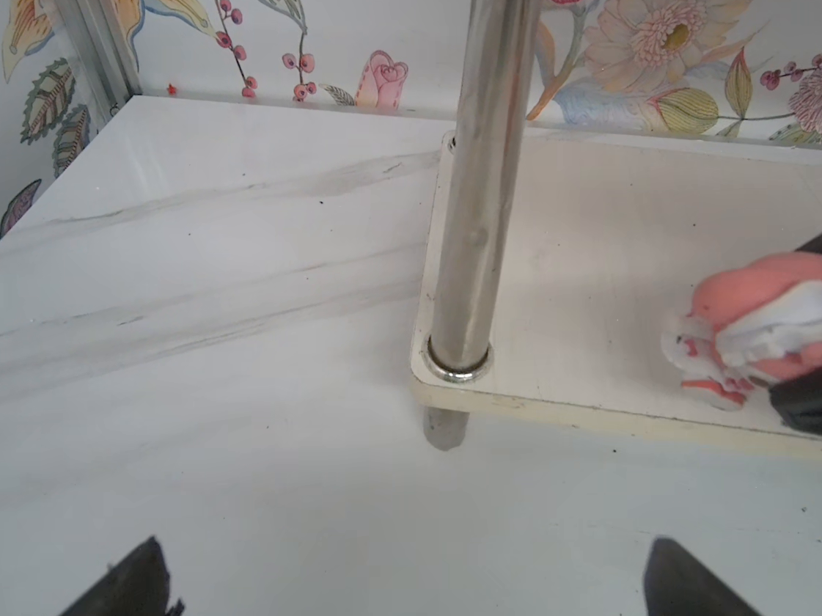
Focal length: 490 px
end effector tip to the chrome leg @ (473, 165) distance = 10 cm
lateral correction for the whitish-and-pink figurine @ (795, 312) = right
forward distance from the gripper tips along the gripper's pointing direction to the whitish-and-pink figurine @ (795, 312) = 4 cm
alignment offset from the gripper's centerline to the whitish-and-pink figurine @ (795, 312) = right: 9 cm, up: 3 cm
